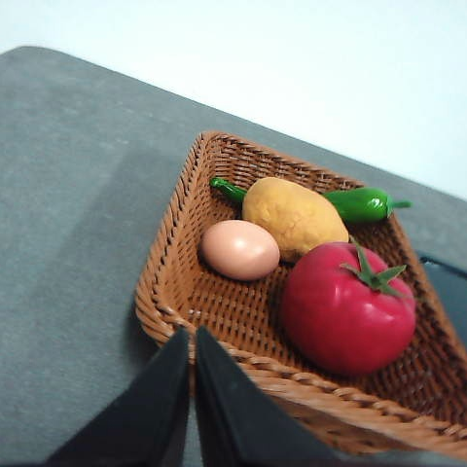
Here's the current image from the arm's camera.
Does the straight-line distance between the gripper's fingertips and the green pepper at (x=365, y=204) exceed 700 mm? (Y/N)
N.
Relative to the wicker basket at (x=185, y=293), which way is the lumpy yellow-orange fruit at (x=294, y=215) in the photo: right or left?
right
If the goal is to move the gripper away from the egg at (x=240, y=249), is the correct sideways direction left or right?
left
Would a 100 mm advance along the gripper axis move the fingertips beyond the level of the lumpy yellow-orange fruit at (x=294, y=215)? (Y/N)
N.
